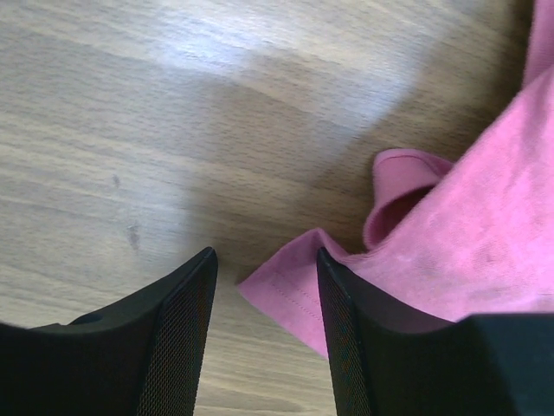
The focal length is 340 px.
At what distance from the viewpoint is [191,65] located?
0.418ft

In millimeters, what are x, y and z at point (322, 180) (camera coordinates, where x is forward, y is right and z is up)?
(145, 18, 13)

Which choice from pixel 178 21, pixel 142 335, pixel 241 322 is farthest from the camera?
pixel 241 322

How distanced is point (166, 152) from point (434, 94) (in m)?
0.112

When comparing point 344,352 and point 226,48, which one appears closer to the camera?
point 344,352

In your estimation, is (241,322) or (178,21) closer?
(178,21)

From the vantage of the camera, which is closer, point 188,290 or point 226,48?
point 188,290

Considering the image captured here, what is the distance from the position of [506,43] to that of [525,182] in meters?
0.070

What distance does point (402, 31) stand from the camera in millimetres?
129

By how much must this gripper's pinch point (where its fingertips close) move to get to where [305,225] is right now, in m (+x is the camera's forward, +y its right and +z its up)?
(0.002, 0.018, 0.013)

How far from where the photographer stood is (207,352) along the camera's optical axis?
0.556 ft

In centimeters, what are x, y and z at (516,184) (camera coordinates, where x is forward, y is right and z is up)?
(9.7, 6.9, 0.8)

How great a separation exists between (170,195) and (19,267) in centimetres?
7.6

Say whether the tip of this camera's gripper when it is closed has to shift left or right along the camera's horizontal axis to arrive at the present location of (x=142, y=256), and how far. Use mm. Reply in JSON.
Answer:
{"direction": "left", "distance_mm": 55}

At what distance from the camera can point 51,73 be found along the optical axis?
0.125 metres

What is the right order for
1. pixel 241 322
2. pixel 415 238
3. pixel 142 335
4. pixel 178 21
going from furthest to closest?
1. pixel 241 322
2. pixel 178 21
3. pixel 415 238
4. pixel 142 335

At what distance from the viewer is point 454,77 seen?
136 millimetres

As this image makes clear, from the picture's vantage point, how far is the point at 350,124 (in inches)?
5.45

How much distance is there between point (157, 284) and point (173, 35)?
9.0 centimetres

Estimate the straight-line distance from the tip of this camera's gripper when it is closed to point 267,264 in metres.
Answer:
0.008

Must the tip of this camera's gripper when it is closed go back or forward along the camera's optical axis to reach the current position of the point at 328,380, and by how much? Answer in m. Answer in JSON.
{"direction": "forward", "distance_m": 0.031}

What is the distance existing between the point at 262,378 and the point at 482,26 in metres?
0.188

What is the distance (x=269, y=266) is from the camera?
0.510 feet

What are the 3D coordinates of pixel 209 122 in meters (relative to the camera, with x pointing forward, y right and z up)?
(0.135, -0.028, 0.036)

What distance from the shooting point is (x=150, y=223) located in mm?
146

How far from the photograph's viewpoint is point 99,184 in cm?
13.9

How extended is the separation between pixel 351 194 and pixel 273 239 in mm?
40
